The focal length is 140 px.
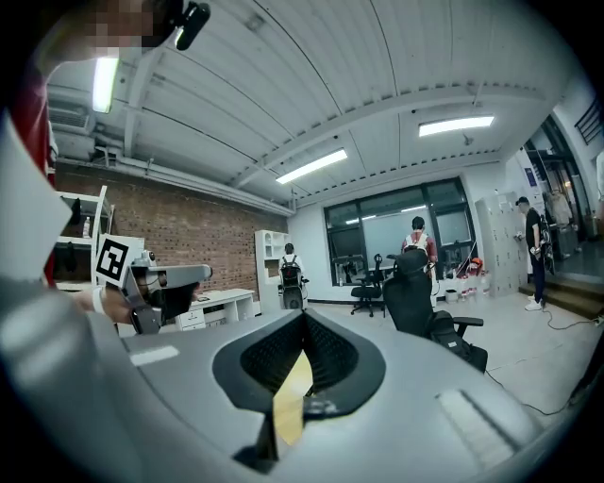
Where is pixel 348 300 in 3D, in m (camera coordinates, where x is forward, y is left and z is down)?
(3.154, -1.031, 1.482)

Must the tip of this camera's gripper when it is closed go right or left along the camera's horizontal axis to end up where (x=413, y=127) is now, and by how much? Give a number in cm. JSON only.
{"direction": "right", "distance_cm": 159.6}

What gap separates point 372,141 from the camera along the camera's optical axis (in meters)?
1.848

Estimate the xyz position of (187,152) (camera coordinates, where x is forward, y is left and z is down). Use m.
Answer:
(1.562, 1.773, -1.296)

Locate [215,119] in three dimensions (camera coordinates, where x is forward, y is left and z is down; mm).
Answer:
(1210, 1063, -1412)

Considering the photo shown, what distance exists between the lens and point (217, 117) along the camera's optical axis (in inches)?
46.98

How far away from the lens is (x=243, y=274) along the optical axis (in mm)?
2695

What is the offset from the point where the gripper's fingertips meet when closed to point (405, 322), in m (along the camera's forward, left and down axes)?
(0.562, -0.600, 0.445)

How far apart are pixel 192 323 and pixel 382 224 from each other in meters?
3.969

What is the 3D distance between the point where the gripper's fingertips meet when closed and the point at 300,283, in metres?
2.203

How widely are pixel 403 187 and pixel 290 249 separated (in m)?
2.976

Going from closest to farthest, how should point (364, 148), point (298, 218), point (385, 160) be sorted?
point (364, 148) → point (385, 160) → point (298, 218)

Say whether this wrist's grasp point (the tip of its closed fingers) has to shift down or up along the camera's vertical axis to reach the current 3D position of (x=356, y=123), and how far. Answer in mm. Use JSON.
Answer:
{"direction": "up", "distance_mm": 1407}

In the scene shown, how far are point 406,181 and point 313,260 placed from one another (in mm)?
2937

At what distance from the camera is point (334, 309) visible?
287.7cm

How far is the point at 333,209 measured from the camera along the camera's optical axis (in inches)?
151.64

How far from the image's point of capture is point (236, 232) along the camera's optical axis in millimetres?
2721

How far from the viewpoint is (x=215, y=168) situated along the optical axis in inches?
82.72

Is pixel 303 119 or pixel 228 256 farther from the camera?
pixel 228 256

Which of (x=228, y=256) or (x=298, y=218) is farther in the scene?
(x=298, y=218)

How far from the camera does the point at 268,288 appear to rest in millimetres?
2747

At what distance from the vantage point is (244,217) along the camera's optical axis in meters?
2.953

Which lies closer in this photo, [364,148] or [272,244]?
[364,148]

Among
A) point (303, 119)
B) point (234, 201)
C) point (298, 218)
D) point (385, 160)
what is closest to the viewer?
point (303, 119)

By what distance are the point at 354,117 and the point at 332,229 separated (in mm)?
2713

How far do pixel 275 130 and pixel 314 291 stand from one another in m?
3.554

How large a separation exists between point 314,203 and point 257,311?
3.017 meters
